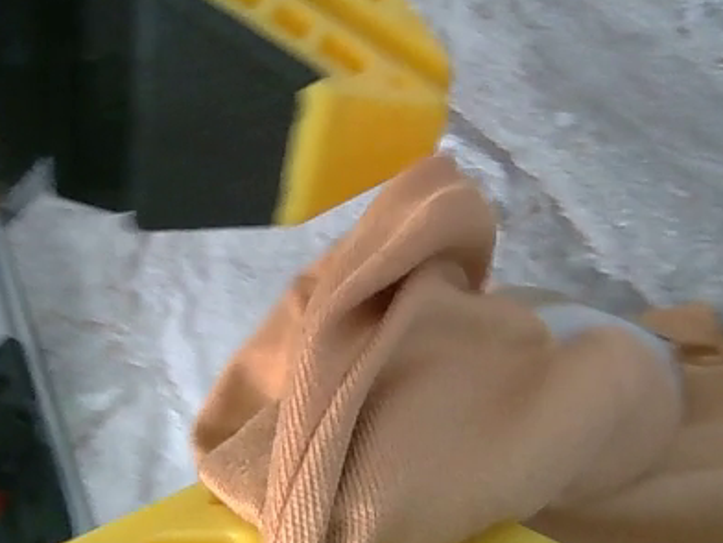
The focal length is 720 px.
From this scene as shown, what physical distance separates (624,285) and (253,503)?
313mm

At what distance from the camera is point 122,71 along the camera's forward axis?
0.434 ft

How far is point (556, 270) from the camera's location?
1.234ft

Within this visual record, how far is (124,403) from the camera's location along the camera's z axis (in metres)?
0.46

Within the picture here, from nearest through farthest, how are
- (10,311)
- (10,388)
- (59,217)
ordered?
(10,388) → (10,311) → (59,217)

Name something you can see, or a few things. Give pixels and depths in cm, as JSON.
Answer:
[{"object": "t-shirt", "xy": [471, 401], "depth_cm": 8.7}]

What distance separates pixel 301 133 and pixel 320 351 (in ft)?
0.20

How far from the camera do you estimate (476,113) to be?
45.5cm

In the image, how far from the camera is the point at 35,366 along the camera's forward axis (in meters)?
0.52

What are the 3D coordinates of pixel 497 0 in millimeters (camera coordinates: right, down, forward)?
(95, -190, 502)

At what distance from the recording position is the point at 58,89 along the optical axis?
13.6 cm

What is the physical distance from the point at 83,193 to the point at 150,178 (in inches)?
0.94

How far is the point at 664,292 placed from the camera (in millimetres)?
346

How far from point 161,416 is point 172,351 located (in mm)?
44

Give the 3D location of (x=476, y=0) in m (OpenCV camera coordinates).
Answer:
(0.082, -0.193, 0.511)

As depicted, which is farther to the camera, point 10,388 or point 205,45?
point 10,388

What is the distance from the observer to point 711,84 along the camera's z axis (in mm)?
391

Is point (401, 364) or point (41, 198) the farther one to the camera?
point (41, 198)
